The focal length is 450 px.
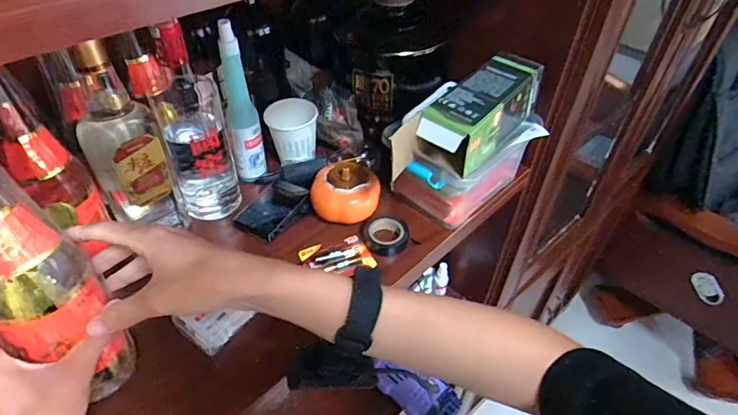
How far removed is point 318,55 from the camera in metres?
0.704

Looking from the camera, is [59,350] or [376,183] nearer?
[59,350]

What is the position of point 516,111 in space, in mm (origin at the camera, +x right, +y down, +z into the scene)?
(187, -122, 574)

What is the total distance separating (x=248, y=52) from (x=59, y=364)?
445mm

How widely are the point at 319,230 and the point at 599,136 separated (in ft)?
3.486

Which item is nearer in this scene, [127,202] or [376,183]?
[127,202]

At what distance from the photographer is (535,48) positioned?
2.031 ft

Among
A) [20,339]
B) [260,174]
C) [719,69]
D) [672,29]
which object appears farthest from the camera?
[719,69]

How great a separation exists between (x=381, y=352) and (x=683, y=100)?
5.386 feet

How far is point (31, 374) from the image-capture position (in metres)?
0.312

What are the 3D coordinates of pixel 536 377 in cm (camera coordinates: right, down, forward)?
(12.9, 13.1, 35.0)

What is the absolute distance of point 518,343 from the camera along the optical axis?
1.165 feet

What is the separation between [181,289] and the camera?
315 mm

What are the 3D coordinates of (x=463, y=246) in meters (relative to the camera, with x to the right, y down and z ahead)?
(0.207, 0.086, 0.997)

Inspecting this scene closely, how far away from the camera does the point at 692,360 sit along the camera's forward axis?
1.673 metres

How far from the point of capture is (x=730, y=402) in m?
1.635

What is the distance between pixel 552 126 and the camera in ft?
2.177

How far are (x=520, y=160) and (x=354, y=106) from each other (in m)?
0.256

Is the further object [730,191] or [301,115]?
[730,191]

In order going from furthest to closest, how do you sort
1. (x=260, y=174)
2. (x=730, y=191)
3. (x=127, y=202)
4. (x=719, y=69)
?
(x=730, y=191)
(x=719, y=69)
(x=260, y=174)
(x=127, y=202)

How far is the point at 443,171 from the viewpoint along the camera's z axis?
21.03 inches

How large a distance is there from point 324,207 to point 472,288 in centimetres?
57.0

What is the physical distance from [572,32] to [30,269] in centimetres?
61.3
